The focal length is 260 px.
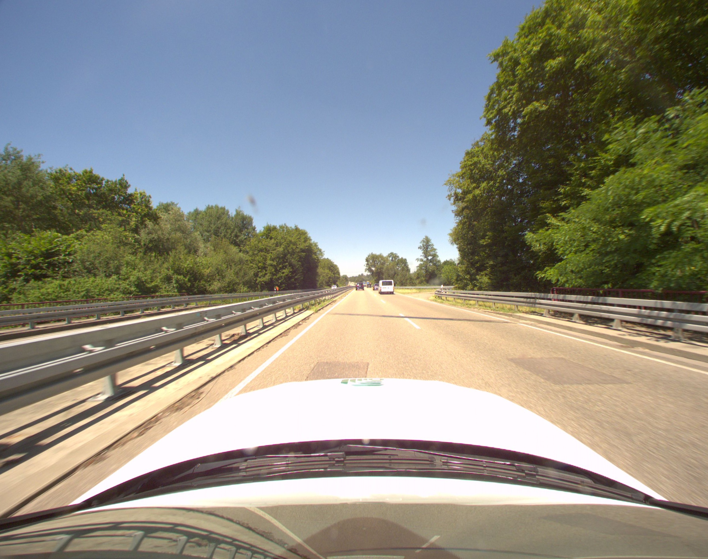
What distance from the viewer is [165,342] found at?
4.04 m

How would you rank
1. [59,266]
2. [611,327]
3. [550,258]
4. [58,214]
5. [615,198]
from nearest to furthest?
1. [615,198]
2. [611,327]
3. [550,258]
4. [59,266]
5. [58,214]

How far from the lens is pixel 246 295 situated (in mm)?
34887

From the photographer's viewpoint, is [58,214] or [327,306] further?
[58,214]

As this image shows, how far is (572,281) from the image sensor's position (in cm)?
977

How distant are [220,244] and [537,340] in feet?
164

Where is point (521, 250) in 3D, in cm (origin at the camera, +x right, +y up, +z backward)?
(1036, 170, -1694)

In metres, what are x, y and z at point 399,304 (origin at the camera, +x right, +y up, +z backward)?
(2.86, -1.87, -18.91)

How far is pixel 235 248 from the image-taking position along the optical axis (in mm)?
52747

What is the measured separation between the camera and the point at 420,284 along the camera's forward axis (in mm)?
73394

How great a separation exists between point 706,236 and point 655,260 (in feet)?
4.60

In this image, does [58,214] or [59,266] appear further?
[58,214]

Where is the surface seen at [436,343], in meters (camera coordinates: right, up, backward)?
(1.91, -1.60, -6.53)

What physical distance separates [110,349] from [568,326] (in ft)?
34.4

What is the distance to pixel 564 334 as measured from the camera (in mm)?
7335

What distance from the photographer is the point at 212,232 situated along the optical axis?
56158mm

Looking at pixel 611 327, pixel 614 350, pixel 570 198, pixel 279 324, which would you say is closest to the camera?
pixel 614 350

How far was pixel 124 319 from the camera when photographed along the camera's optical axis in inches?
568

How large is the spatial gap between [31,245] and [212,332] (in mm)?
27273

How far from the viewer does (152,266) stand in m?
25.8

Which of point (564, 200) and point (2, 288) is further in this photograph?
point (2, 288)

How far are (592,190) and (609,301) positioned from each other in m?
3.05

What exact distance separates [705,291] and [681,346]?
3.95 ft
